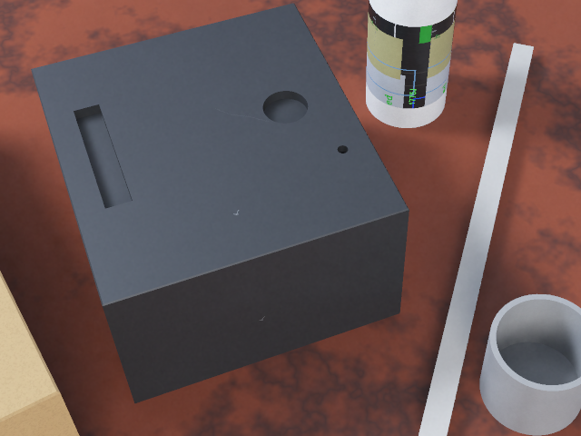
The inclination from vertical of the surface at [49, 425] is 0 degrees.
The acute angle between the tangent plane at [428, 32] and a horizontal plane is 90 degrees.
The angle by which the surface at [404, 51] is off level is 90 degrees.
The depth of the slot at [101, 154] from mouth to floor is 5 mm.
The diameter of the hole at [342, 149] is 5 mm.
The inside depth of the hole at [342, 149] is 4 mm.
